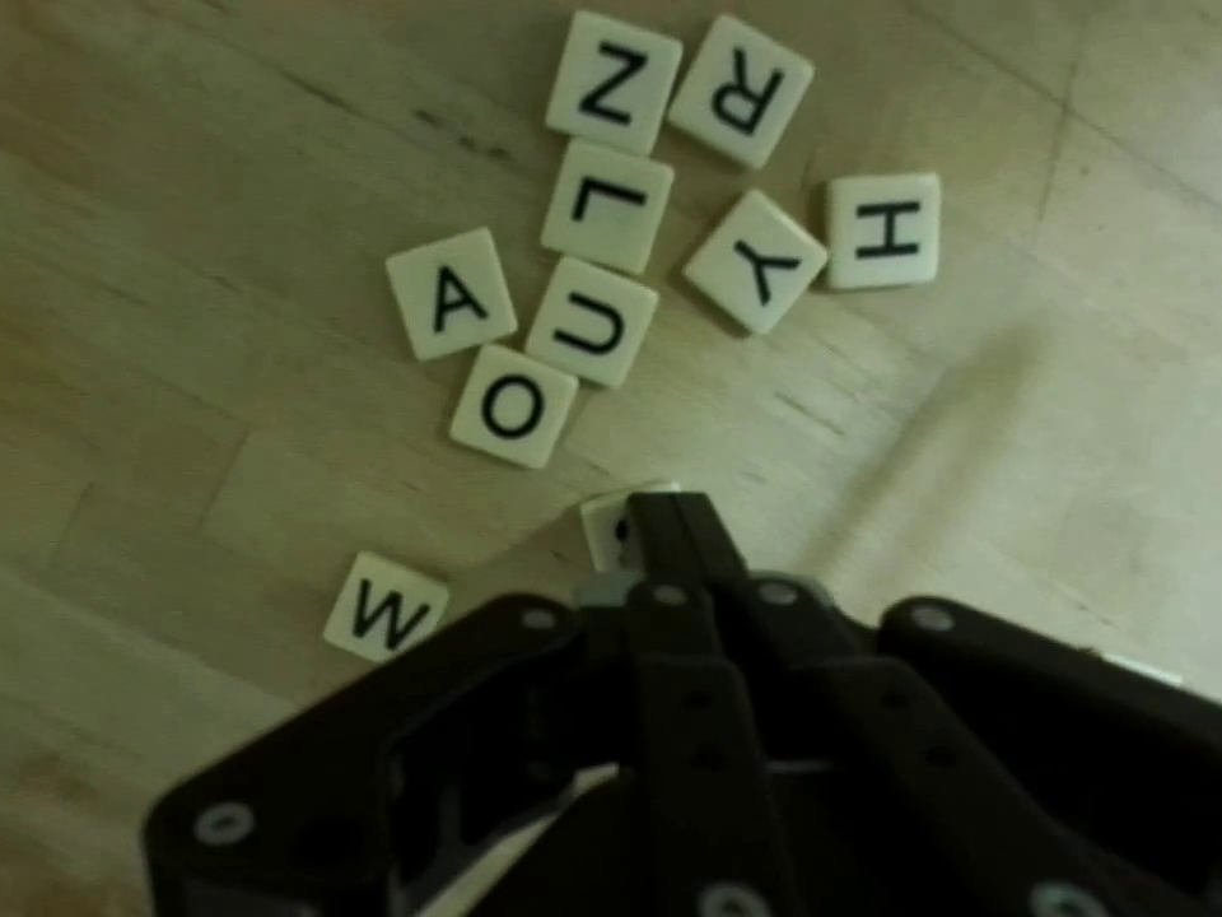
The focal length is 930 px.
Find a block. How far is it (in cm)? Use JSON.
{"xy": [444, 275], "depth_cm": 16.0}
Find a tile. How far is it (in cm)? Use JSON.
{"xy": [756, 265], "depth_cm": 16.1}
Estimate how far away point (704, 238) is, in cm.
16.4
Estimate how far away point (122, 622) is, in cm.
17.6
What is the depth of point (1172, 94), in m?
0.16
